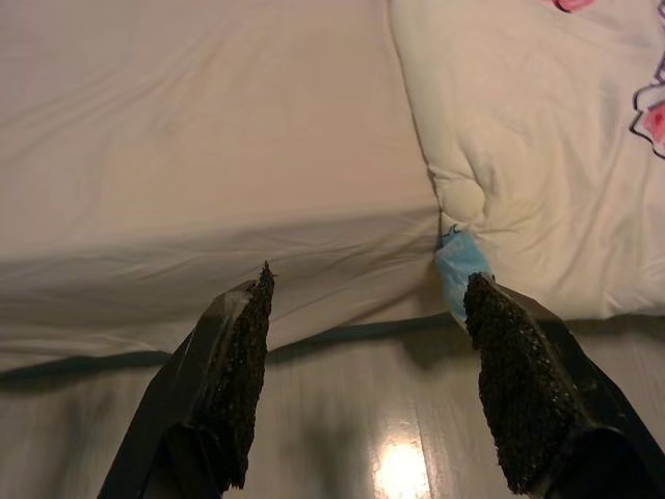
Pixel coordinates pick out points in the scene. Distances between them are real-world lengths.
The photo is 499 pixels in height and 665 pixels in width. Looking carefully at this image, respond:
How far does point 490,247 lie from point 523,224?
0.102ft

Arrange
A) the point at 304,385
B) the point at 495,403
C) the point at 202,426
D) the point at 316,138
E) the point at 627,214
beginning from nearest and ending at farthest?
the point at 202,426 < the point at 495,403 < the point at 627,214 < the point at 316,138 < the point at 304,385

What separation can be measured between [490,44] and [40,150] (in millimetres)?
482

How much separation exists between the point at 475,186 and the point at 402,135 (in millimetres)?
93

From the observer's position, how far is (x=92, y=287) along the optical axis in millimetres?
439

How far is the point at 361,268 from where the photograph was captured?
42.7 centimetres

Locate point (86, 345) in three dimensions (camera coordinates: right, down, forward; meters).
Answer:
(-0.319, 0.131, 0.544)

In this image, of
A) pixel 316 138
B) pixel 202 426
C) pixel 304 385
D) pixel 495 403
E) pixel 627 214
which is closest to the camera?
pixel 202 426

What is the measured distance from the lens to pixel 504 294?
95 millimetres

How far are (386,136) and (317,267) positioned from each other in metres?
0.146

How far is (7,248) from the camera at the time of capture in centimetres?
40.5

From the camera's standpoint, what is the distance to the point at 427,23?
1.406ft

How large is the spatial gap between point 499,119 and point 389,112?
0.110 metres

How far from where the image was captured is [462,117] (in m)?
0.365

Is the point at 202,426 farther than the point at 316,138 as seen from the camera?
No

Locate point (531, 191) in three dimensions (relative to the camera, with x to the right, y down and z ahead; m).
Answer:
(0.161, -0.043, 0.334)

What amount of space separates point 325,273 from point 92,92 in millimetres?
353

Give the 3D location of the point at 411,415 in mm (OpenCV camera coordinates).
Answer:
(135, 283, 692)

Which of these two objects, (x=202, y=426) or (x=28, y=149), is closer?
(x=202, y=426)

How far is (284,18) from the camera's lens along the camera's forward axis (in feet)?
1.690

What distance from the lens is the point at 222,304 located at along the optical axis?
0.089m

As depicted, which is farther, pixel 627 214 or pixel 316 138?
pixel 316 138

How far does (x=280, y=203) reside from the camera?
0.393 meters
